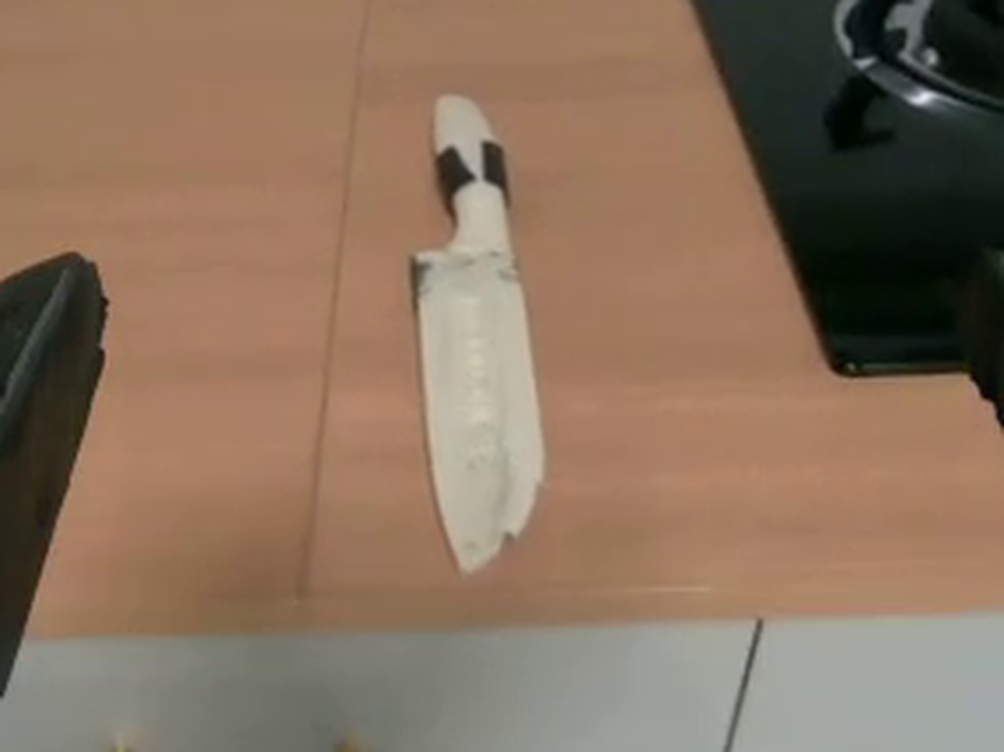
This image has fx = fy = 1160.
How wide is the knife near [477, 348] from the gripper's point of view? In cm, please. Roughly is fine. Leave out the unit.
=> 4
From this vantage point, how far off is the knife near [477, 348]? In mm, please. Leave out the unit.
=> 409
